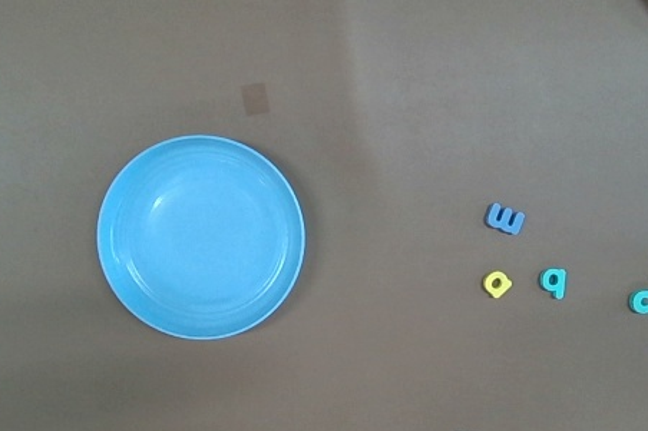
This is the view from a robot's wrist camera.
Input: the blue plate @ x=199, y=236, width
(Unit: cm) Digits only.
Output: 19.9
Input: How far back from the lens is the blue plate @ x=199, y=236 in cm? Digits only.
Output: 55.4
